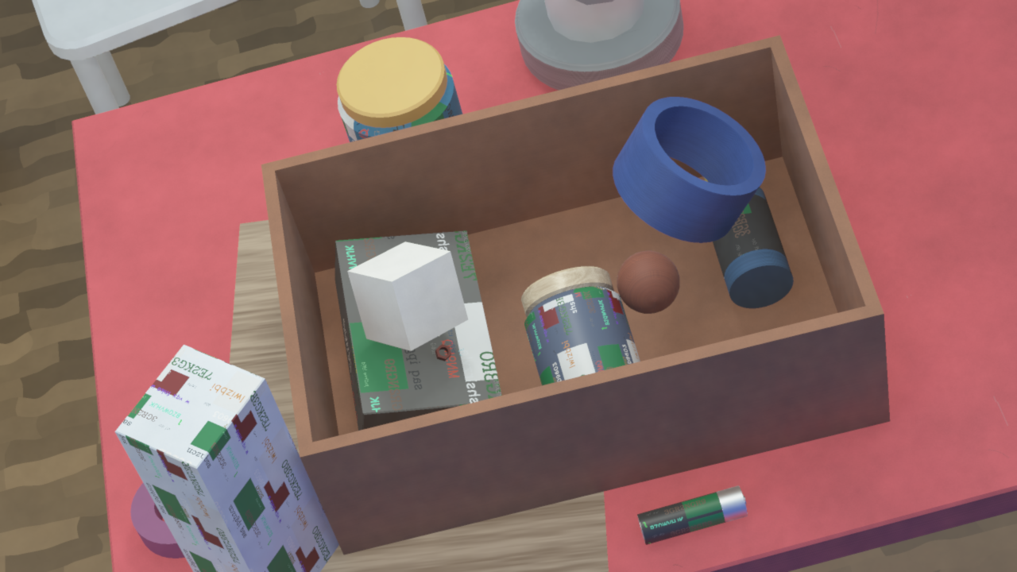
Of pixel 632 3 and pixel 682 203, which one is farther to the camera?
pixel 632 3

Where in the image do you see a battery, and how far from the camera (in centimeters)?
(692, 515), 137.7 centimeters

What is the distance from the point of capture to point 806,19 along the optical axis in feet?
5.463

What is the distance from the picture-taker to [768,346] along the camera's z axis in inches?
52.43

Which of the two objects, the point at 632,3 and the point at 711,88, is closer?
the point at 711,88

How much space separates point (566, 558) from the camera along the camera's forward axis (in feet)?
4.579

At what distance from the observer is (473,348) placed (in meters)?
1.459

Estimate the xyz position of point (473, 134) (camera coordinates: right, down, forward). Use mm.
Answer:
(-25, -108, 1502)

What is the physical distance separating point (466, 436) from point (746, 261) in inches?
9.86

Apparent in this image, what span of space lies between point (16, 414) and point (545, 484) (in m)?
1.401

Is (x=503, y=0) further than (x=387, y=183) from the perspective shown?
Yes

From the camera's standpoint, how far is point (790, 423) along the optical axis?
1400 mm

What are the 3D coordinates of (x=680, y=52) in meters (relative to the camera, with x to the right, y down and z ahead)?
(0.136, -0.185, 1.667)

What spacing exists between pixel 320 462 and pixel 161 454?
0.394ft

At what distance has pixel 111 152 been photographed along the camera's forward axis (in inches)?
67.23

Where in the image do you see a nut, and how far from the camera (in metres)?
(444, 348), 1.450 metres

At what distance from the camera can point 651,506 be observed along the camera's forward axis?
141.0 cm

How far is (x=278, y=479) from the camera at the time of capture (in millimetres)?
1335

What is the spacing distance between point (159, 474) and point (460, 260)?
1.028 feet
